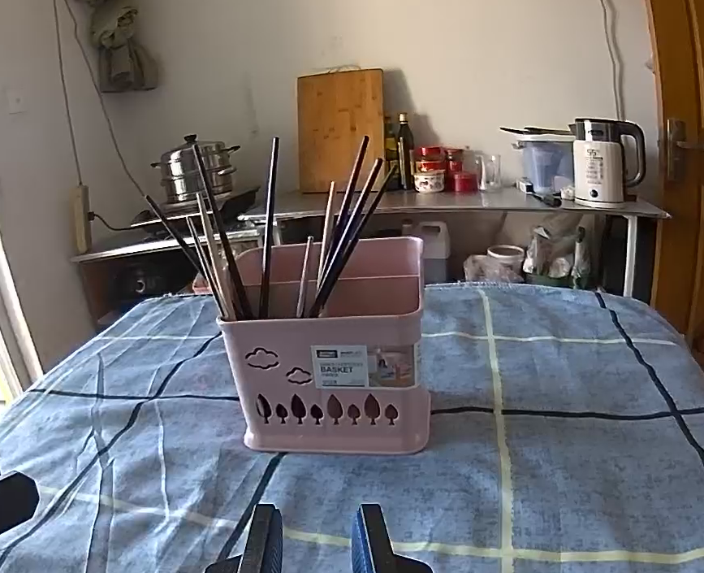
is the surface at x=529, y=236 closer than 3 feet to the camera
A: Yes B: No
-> B
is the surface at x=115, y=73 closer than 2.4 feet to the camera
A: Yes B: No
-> B
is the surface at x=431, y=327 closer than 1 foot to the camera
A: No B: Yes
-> A
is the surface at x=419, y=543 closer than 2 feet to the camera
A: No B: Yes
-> B
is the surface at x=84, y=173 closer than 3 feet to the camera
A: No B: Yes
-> A
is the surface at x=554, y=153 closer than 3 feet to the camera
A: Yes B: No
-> B
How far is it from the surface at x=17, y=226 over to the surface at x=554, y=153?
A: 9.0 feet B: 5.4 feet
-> B
